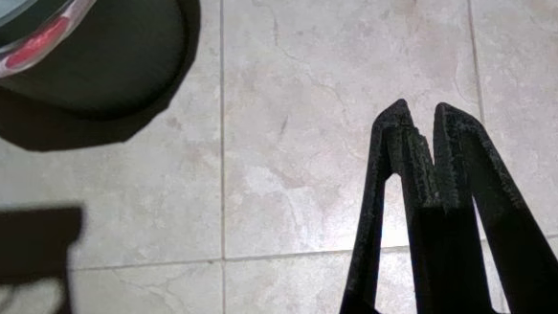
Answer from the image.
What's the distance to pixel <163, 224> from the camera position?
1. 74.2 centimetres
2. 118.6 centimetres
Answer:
1.
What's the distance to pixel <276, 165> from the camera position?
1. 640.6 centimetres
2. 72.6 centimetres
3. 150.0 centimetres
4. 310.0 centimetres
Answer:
2.
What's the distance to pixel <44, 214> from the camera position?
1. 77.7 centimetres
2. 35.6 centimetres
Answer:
1.
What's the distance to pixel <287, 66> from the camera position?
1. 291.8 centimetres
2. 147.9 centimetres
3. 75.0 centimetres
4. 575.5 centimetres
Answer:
3.
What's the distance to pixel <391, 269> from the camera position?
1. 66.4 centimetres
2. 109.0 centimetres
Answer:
1.
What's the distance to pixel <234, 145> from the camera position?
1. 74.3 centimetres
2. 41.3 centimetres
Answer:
1.
